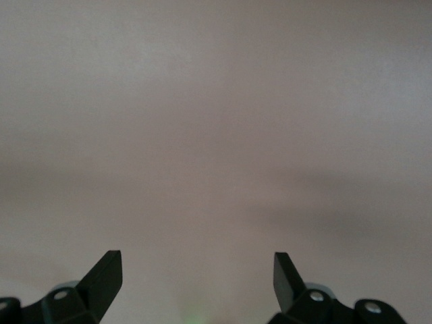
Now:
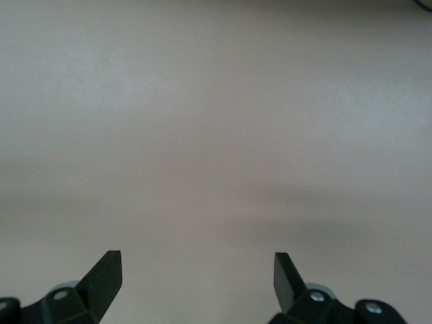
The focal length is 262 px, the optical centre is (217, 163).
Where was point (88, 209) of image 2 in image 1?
[104, 180]
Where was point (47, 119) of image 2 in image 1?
[63, 86]
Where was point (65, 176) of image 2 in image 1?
[81, 145]
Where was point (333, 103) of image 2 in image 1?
[368, 74]
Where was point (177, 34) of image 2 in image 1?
out of view
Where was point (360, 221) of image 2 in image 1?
[388, 204]
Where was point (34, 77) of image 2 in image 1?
[49, 41]
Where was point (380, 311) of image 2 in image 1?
on the gripper
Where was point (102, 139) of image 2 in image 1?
[118, 108]
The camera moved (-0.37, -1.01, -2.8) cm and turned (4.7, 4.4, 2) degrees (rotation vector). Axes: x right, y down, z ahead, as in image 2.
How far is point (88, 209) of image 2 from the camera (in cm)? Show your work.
In image 1: (104, 180)
Lens distortion: small
Without the rotation = (104, 180) rotated by (-4.7, -4.4, -2) degrees = (79, 207)
Disparity in x = 79 − 88 = -9 px, too small to triangulate
Depth by eye ≈ 57.7 cm
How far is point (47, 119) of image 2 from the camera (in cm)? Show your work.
In image 1: (63, 86)
Lens distortion: small
Without the rotation = (63, 86) rotated by (-4.7, -4.4, -2) degrees = (36, 112)
Disparity in x = 36 − 47 = -11 px
Pixels from centre = 36 − 217 = -181 px
Depth = (focal length × move right − pixels from centre × move ahead) / disparity = (262 × (-0.37) − (-181) × (-2.8)) / (-11) = (-96.94 − 506.8) / (-11) = -603.74 / (-11) = 54.9 cm
